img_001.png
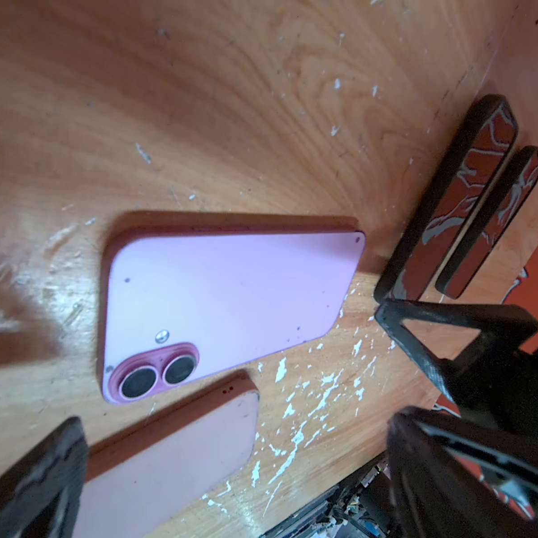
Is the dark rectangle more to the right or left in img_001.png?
right
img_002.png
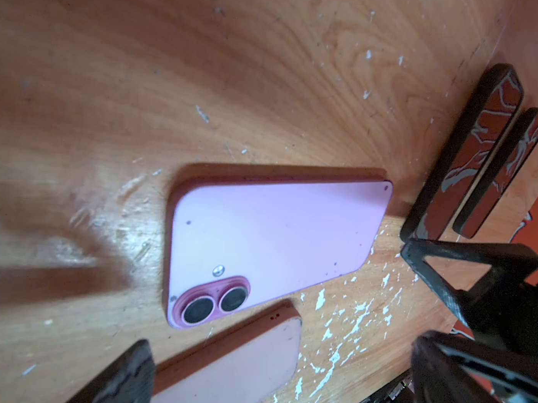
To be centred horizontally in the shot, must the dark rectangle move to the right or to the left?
left
